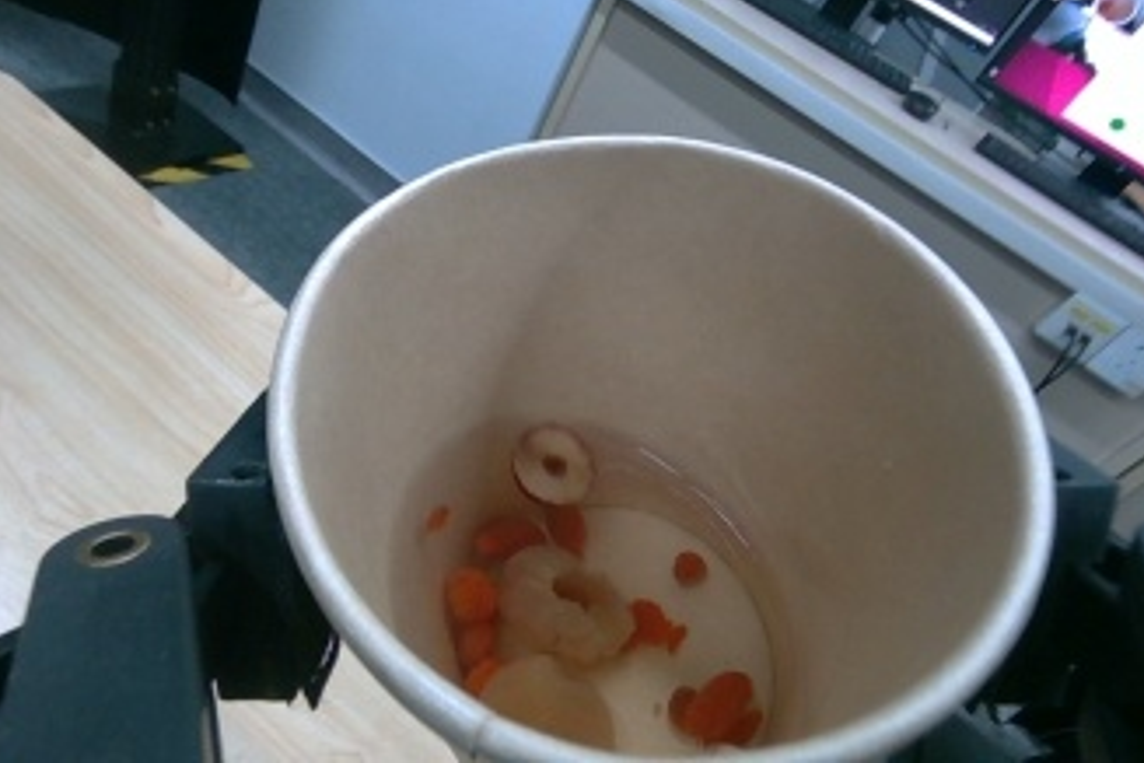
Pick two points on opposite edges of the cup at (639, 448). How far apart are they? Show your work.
True size ≈ 6.9 cm
Opposite edges: (270, 445), (1047, 452)
Apparent size = √((1047 − 270)² + (452 − 445)²) = 777 px
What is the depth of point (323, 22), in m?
1.688
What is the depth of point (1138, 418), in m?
1.168
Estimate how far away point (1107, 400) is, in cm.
118.0
